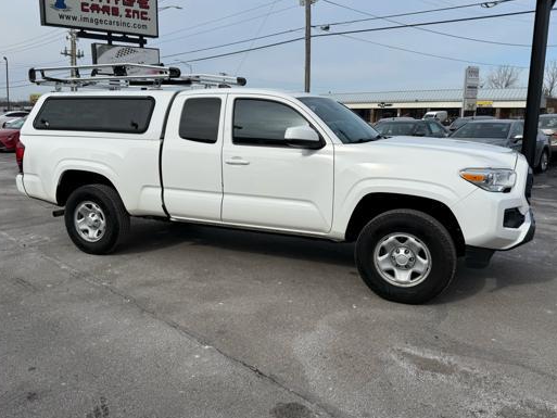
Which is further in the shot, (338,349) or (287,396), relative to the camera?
(338,349)

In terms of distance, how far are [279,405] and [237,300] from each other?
1.69 m

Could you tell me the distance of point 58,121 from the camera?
6103 millimetres

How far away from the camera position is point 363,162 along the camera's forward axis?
454 centimetres

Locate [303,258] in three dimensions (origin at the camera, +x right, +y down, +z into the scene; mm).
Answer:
(285, 572, 5883)

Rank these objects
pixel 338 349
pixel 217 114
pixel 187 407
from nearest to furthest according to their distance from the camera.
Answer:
pixel 187 407, pixel 338 349, pixel 217 114

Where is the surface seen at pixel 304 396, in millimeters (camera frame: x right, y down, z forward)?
(156, 1128, 3096)

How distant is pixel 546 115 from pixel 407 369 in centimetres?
1650

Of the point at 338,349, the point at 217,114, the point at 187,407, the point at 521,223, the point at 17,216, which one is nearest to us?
the point at 187,407

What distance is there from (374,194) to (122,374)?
8.42ft

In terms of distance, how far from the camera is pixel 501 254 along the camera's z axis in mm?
6166

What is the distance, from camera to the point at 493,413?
2974mm

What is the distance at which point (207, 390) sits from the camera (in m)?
3.14

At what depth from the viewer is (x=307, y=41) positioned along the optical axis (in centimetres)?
2597

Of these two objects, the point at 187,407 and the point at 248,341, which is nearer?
the point at 187,407

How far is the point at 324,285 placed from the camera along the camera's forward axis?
5.01 m

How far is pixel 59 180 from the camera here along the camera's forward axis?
6.04m

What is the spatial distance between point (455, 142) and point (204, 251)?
122 inches

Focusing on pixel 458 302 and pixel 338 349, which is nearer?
pixel 338 349

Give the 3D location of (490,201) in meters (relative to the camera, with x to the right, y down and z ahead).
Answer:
(1.70, -0.06, 4.15)

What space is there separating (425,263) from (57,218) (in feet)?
20.3

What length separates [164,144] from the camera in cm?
541

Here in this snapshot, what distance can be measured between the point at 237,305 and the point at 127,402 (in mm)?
1594
